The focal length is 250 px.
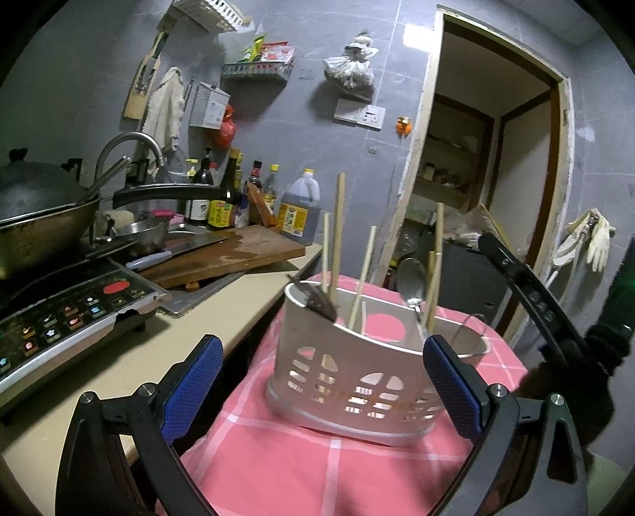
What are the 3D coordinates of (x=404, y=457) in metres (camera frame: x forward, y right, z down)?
(0.173, 0.086, 0.196)

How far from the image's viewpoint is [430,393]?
166mm

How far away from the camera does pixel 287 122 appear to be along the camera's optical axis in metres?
0.821

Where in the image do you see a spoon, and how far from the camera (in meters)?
(412,278), 0.227 meters

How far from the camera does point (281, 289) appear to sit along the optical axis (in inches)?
18.83

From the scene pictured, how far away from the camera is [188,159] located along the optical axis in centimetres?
74.2

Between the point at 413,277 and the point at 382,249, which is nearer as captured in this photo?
the point at 413,277

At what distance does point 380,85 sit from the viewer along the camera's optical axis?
72.1cm

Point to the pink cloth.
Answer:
(303, 463)

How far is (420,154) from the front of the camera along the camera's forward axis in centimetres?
77.9

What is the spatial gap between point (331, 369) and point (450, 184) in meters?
2.199

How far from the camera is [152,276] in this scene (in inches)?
15.24

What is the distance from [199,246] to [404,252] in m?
1.758

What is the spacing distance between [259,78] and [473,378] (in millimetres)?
1034

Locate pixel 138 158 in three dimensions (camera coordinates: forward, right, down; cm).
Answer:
(52.9, -51.4, -29.2)

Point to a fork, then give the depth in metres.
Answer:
(315,300), 0.172 metres

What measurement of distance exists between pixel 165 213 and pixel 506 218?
76.68 inches

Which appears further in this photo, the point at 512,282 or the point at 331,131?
the point at 331,131

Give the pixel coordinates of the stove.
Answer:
[70, 306]

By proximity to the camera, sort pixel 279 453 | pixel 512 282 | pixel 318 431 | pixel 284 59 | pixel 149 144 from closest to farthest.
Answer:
1. pixel 512 282
2. pixel 279 453
3. pixel 318 431
4. pixel 149 144
5. pixel 284 59

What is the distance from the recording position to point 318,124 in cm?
80.1

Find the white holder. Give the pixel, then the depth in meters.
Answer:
(359, 371), 0.167 meters
